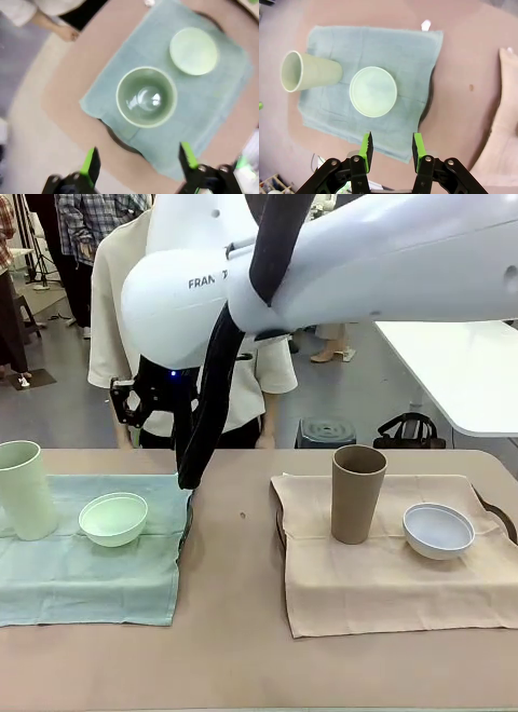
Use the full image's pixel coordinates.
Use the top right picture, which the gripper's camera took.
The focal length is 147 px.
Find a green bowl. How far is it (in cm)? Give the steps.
Pixel: (373, 91)
Endpoints: (373, 67), (373, 117)
Apparent size = 117 − 67 = 50 px
Real size ≈ 11.4 cm
Depth = focal length × real size / apparent size = 147 × 11.4 / 50 = 33.5 cm
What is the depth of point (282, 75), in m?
0.270
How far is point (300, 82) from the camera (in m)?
0.250
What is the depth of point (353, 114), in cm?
40.2
